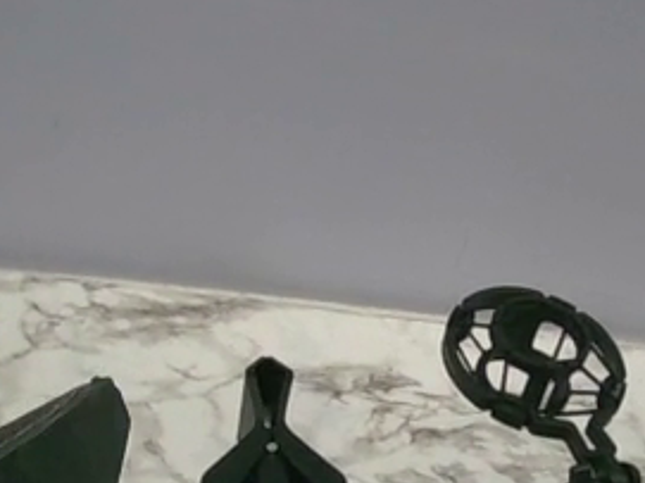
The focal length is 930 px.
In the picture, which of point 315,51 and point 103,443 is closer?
point 103,443

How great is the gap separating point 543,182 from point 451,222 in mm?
78

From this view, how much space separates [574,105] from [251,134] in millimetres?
230

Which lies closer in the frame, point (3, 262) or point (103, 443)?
point (103, 443)

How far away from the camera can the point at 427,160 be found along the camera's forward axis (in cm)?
68.3

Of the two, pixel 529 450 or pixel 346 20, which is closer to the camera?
pixel 346 20

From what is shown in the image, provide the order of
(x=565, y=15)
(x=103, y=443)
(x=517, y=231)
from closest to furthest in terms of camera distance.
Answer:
(x=103, y=443) → (x=565, y=15) → (x=517, y=231)

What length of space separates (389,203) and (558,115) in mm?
141

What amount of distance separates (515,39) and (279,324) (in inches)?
10.93

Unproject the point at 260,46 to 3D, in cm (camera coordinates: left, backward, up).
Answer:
(3.9, -63.1, 12.8)

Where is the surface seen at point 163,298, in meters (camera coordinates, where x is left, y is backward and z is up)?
(0.119, -0.729, -0.044)

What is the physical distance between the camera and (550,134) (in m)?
0.669

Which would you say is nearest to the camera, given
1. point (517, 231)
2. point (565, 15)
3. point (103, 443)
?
point (103, 443)

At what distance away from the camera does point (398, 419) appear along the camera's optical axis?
2.182ft

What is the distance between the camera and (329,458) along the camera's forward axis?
629 millimetres

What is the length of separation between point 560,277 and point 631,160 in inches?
4.68

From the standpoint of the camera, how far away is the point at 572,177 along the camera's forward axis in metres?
0.691

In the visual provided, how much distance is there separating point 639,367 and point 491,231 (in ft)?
0.585

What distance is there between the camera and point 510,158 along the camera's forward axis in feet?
2.233

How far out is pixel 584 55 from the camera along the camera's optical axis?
24.81 inches

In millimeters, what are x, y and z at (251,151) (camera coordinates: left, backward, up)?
(49, -680, 64)

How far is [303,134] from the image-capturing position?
26.43 inches

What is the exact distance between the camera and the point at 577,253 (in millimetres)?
736
